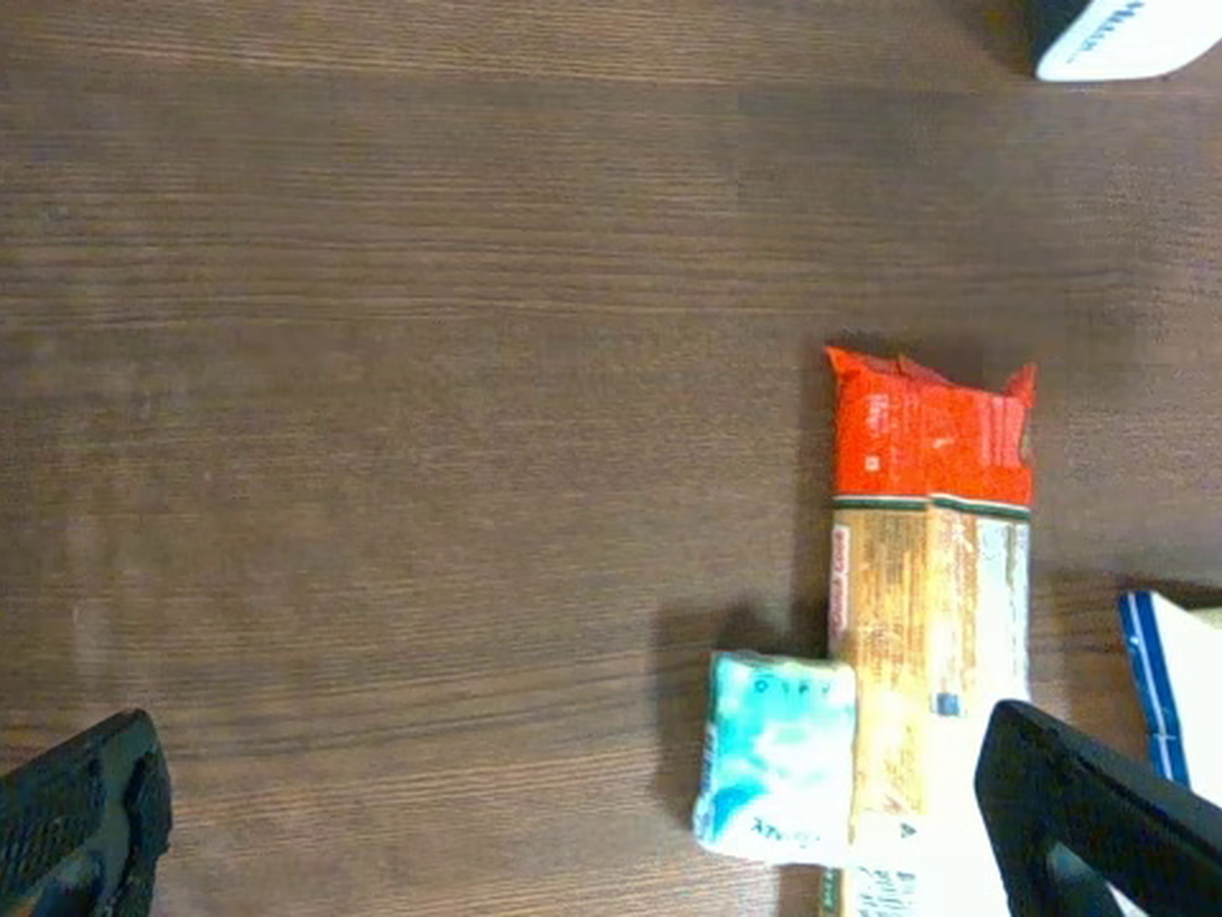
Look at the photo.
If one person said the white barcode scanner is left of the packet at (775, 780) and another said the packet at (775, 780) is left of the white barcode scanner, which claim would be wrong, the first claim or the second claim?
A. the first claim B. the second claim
A
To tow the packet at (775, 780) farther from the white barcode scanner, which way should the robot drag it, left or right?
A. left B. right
A
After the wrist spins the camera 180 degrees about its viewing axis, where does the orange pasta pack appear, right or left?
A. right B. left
B
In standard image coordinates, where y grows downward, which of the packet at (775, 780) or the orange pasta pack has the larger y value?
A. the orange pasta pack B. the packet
B
